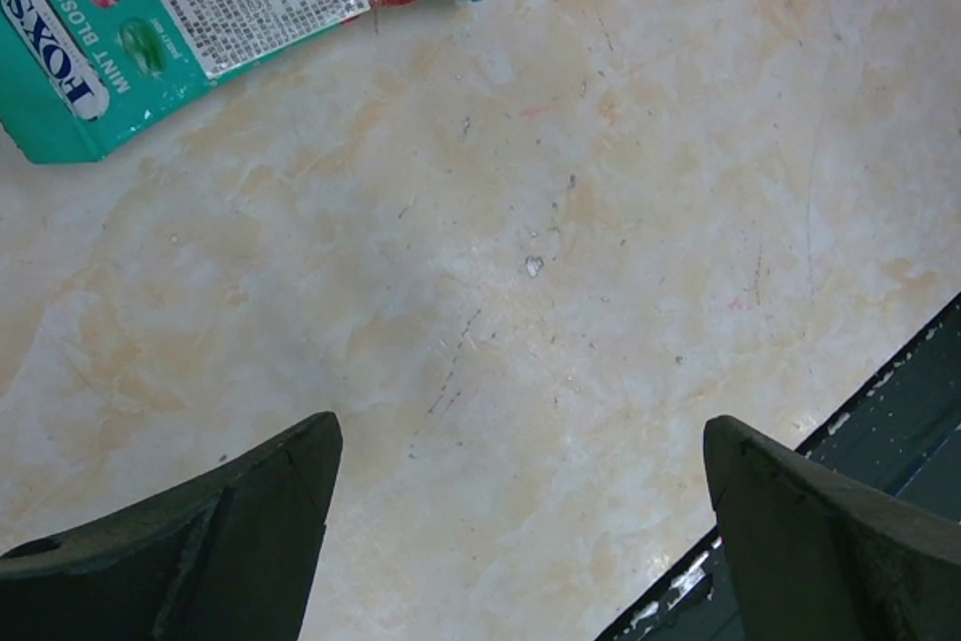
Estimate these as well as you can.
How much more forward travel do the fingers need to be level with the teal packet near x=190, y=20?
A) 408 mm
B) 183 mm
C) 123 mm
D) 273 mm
C
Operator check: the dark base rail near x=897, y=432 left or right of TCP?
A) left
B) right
B
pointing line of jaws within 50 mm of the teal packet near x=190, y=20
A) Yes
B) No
B
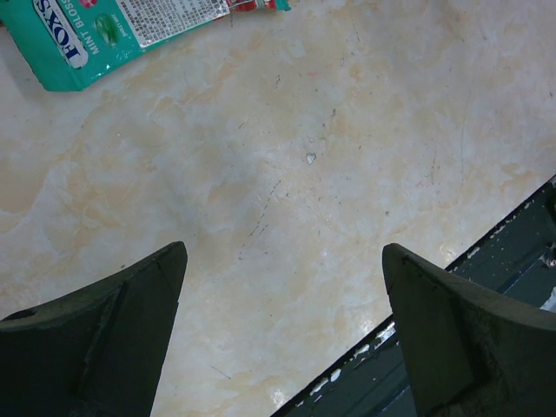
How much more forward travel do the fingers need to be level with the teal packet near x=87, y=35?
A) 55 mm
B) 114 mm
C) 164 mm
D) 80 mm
B
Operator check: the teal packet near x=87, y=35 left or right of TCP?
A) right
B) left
B
